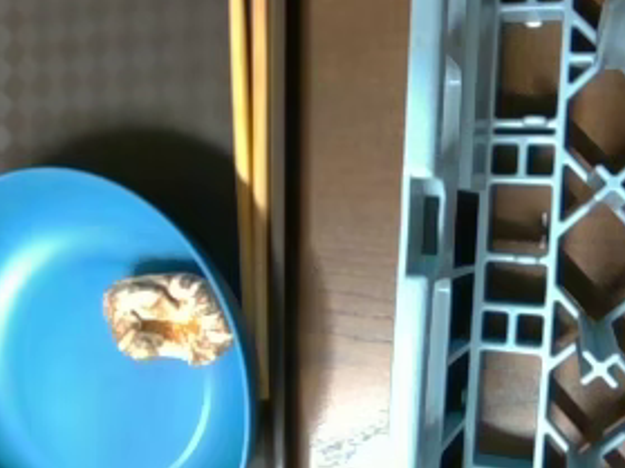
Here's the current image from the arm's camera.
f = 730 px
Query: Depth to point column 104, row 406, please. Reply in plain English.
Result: 36.6 cm or so.
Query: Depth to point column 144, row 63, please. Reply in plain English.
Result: 35.9 cm or so.
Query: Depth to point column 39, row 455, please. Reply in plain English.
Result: 37.2 cm or so.
